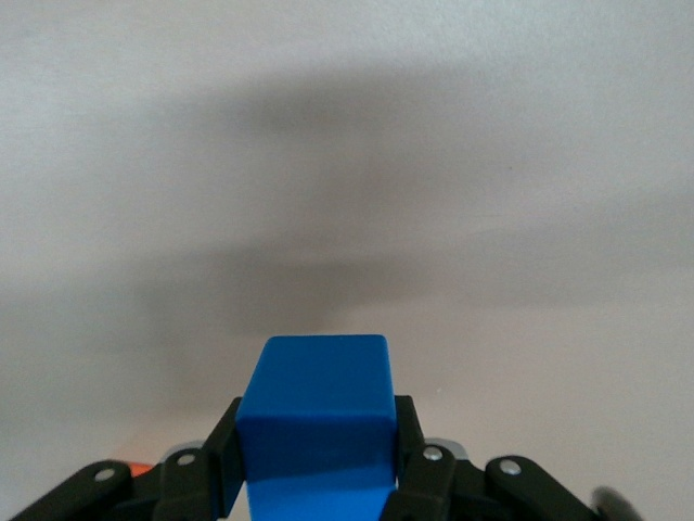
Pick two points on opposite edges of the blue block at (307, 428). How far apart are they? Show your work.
Real size ~ 5.0 cm
Edge pixels: (235, 428), (397, 428)
Size in pixels = 397 - 235 = 162 px
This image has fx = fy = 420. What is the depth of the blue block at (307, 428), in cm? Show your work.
Depth = focal length * real size / size in pixels = 420 * 5.0 / 162 = 13.0 cm
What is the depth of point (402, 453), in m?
0.119
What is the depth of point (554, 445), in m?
0.330
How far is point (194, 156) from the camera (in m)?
0.259
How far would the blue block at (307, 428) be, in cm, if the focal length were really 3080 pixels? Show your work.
Depth = focal length * real size / size in pixels = 3080 * 5.0 / 162 = 95.1 cm
